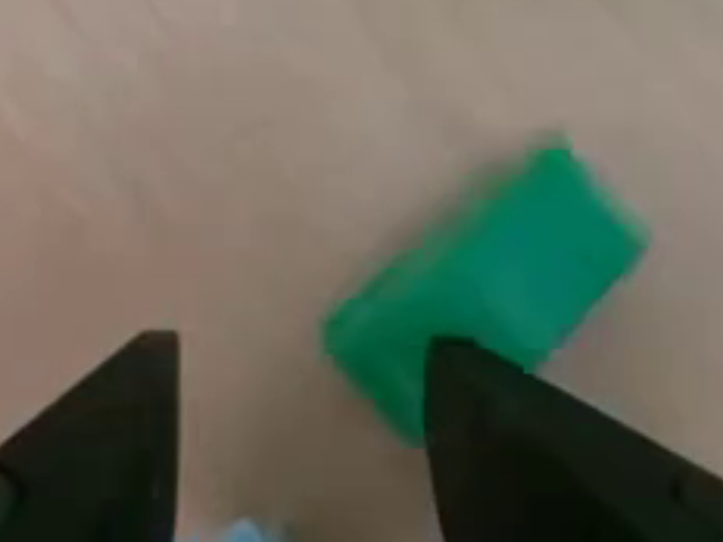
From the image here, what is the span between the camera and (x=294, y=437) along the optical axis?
0.436ft

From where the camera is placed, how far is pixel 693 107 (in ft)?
0.452

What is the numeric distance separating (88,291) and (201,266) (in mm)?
15

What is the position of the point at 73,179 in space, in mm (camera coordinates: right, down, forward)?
(-37, -12, 126)

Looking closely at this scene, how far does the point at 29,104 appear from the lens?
0.408 ft

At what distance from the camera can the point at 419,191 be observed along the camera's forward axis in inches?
5.24

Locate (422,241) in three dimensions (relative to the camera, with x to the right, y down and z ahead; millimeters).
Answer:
(7, -4, 133)

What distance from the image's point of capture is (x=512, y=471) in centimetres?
8.6

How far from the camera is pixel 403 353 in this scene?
0.413 feet

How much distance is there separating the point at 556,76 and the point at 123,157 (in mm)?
57

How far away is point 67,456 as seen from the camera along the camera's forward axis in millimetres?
73

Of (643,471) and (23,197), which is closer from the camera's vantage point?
(643,471)

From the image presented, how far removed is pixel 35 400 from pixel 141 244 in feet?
0.080

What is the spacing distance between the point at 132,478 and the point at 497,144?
0.076m

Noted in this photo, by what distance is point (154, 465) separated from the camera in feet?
0.273

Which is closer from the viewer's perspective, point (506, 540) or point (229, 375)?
point (506, 540)

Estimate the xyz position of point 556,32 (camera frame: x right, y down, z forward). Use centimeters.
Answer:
(2.5, -3.1, 13.4)

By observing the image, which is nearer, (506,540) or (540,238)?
(506,540)

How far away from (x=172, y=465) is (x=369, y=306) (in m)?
0.041

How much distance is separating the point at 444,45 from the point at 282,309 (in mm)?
40

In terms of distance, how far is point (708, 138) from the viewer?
13.8 centimetres
